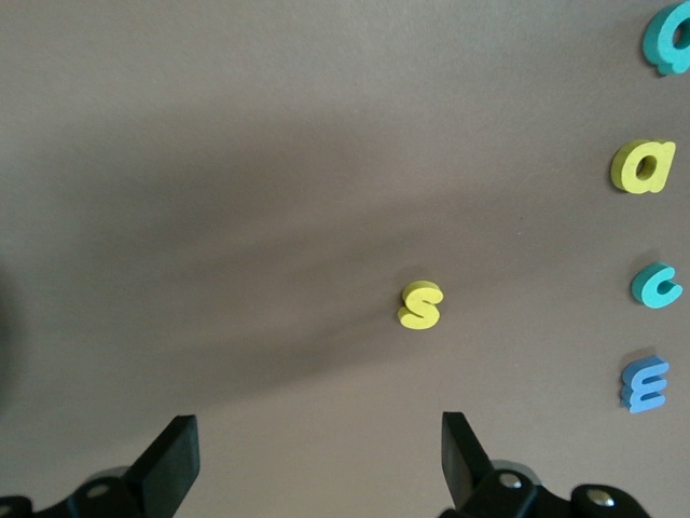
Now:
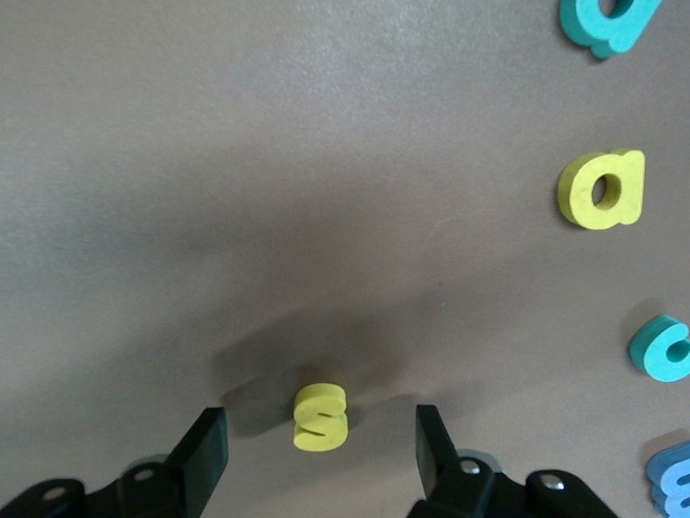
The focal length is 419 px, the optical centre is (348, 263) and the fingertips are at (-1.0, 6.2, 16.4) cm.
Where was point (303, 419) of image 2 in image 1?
[411, 303]
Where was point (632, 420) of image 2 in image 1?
[621, 335]
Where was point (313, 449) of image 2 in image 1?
[413, 327]
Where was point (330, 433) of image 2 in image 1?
[427, 316]
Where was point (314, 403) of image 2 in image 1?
[421, 292]
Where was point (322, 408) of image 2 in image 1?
[426, 297]
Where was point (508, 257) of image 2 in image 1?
[569, 205]
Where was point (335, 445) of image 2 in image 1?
[429, 325]
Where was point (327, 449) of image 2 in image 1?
[422, 328]
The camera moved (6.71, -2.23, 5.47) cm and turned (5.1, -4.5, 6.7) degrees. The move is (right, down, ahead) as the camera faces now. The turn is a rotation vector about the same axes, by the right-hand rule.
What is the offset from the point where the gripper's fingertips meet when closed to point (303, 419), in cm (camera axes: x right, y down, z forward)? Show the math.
In image 1: (411, 303)
Lens distortion: small
Corrected for the turn = (411, 303) rotated by (-5.1, 4.5, -6.7) degrees = (453, 332)
Disparity in x = 453 − 303 = 150 px
Pixels from centre = 453 − 348 = 105 px
Depth = (focal length × move right − pixels from centre × move ahead) ÷ disparity = (419 × 6.71 − 105 × 5.47) ÷ 150 = (2811.49 − 574.35) ÷ 150 = 2237.14 ÷ 150 = 14.9 cm
Right of the camera = (x − centre x) × depth ÷ focal length = (303 − 348) × 14.9 ÷ 419 = -1.6 cm
Down from the camera = (y − centre y) × depth ÷ focal length = (419 − 263) × 14.9 ÷ 419 = 5.5 cm
From the fingertips = (right, down, depth) − fingertips = (-1.6, 5.5, 14.9) − (-1.0, 6.2, 16.4) = (-0.6, -0.7, -1.5) cm
If I closed now, would that point be between the fingertips? yes
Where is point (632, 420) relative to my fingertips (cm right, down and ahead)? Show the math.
In image 1: (621, 335)
Lens distortion: small
Corrected for the turn = (621, 335) rotated by (-5.1, 4.5, -6.7) degrees = (685, 342)
Disparity in y = 342 − 420 = -78 px
Pixels from centre = 342 − 263 = 79 px
Depth = (focal length × move down − pixels from centre × move ahead) ÷ disparity = (419 × (-2.23) − 79 × 5.47) ÷ (-78) = (-934.37 − 432.13) ÷ (-78) = -1366.5 ÷ (-78) = 17.5 cm
Right of the camera ≈ 12.0 cm
Down from the camera ≈ 6.7 cm
From the fingertips = (right, down, depth) − fingertips = (12.0, 6.7, 17.5) − (-1.0, 6.2, 16.4) = (13.0, 0.5, 1.1) cm
If I closed now, would that point be between the fingertips? no
